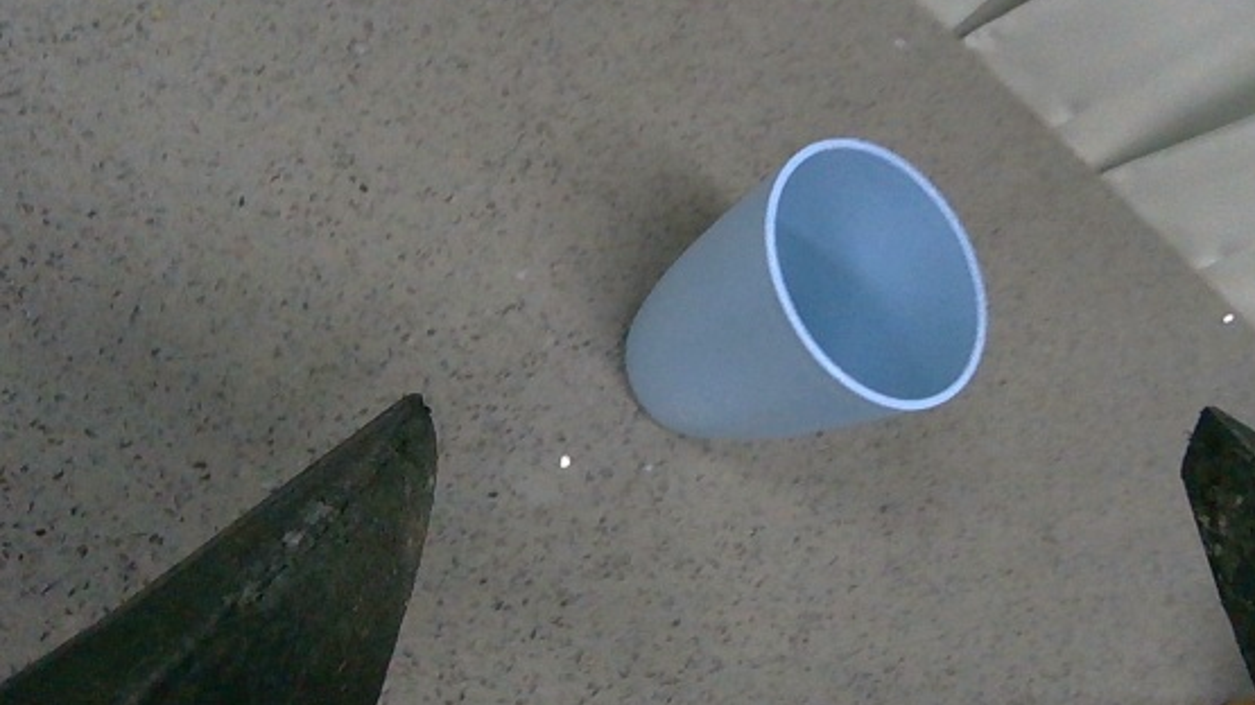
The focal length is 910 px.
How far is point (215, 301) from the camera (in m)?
0.247
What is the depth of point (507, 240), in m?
0.305
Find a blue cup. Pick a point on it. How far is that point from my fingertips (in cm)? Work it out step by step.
Where the fingertips would meet: pixel (802, 461), depth ≈ 10.2 cm
Blue cup: pixel (826, 308), depth ≈ 30.7 cm
Forward = object depth − fingertip depth = 30.7 − 10.2 = 20.5 cm
Right of the fingertips ≈ 2.6 cm
Down from the fingertips ≈ -0.9 cm
Distance = √(forward² + right² + down²) = √(20.5² + 2.6² + (-0.9)²) = 20.7 cm
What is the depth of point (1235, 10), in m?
0.445
